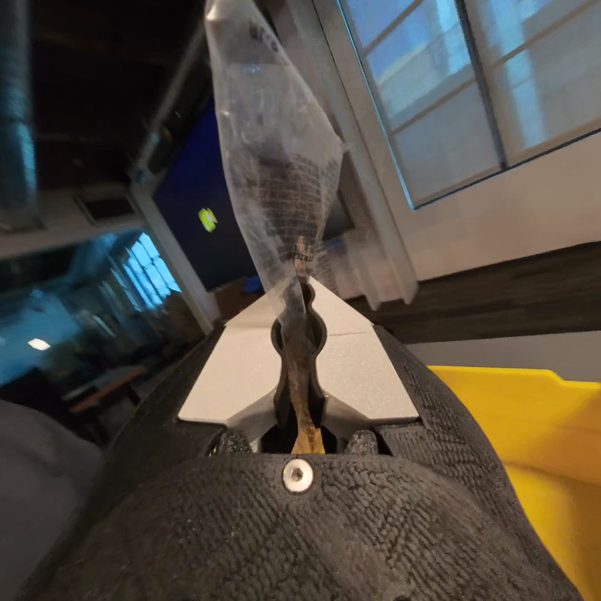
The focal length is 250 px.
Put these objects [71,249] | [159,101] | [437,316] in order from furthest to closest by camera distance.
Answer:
[71,249]
[159,101]
[437,316]

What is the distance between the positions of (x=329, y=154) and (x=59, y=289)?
19.952 ft

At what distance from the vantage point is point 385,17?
6.538 ft

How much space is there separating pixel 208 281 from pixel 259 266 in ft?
7.564

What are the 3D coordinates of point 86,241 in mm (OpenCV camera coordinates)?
(-3274, -908, 3859)

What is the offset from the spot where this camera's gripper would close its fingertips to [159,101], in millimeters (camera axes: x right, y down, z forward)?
(-1467, -2052, 2465)

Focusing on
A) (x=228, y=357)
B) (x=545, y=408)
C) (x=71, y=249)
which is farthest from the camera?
(x=71, y=249)

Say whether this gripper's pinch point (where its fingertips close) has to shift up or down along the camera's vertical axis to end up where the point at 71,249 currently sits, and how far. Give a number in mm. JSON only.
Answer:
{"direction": "up", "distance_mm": 822}

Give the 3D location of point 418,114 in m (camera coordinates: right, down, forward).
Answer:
(0.998, -1.575, 2.130)

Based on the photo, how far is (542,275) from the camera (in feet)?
5.843

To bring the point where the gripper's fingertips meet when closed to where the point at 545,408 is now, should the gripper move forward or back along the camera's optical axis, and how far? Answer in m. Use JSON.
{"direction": "forward", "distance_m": 0.053}

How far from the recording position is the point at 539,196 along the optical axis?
187.4 centimetres

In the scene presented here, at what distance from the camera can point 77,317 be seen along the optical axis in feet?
14.827

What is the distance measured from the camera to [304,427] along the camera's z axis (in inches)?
4.33

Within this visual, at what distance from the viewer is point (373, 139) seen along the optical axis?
7.659 ft

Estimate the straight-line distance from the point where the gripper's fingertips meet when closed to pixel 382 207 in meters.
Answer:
2.510

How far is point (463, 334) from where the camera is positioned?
1.589m

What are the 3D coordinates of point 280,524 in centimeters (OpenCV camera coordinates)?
(-0.3, 3.9, 4.4)

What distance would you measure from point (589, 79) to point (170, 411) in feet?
9.130

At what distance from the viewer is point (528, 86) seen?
5.691ft

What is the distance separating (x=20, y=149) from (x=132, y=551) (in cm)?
352.9

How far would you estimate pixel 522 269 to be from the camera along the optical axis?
1.980 m

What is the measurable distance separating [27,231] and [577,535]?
16.954 feet

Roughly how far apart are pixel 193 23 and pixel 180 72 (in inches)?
15.70

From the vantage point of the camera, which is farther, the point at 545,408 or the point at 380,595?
the point at 545,408

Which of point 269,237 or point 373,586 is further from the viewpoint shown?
point 269,237

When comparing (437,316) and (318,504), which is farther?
(437,316)
